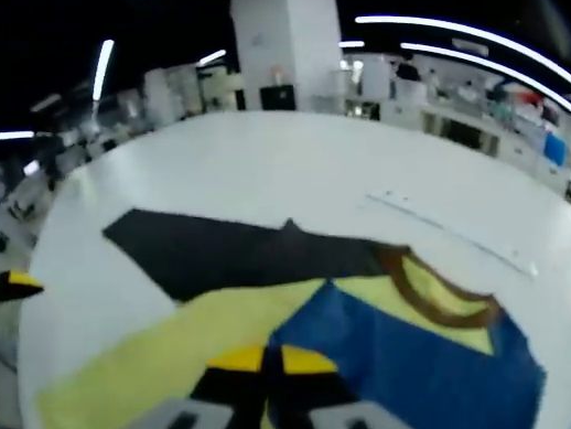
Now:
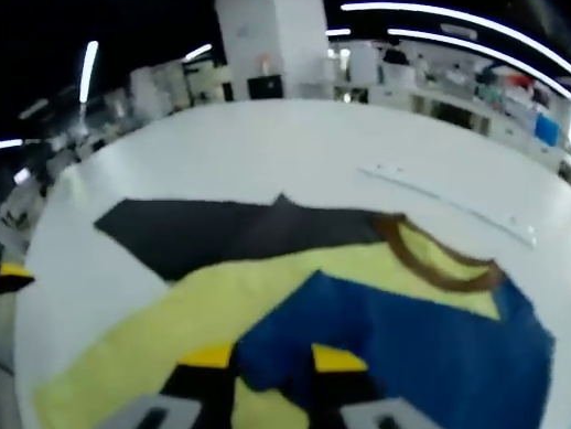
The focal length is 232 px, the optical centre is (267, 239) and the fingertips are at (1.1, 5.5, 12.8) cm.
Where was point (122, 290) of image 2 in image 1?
[130, 304]
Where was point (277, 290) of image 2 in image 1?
[281, 318]
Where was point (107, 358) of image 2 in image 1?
[114, 369]
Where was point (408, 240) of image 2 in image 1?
[411, 275]
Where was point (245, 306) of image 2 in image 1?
[250, 331]
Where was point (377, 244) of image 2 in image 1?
[380, 277]
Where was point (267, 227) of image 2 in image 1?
[273, 252]
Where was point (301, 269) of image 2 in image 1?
[305, 299]
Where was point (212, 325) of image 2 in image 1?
[217, 348]
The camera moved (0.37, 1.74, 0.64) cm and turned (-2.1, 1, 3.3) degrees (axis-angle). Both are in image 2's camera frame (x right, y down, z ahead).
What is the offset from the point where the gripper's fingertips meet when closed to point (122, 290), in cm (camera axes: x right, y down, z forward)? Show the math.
In image 1: (130, 304)
Lens distortion: too large to triangulate
Depth ~ 20.5 cm
Right of the camera ~ -15.1 cm
Down from the camera ~ 5.4 cm
Offset = (right, down, depth) - fingertips = (-15.1, 5.4, 20.5) - (1.1, 5.5, 12.8) = (-16.2, -0.1, 7.7) cm
Is that point where the fingertips would close? no
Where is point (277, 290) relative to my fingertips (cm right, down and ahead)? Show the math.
In image 1: (281, 318)
Lens distortion: too large to triangulate
Depth ~ 18.1 cm
Right of the camera = (x - centre x) * depth / focal length = (277 - 267) * 18.1 / 232 = 0.8 cm
Down from the camera = (y - centre y) * depth / focal length = (290 - 239) * 18.1 / 232 = 4.0 cm
Offset = (right, down, depth) - fingertips = (0.8, 4.0, 18.1) - (1.1, 5.5, 12.8) = (-0.3, -1.5, 5.3) cm
Is that point where the fingertips would close? no
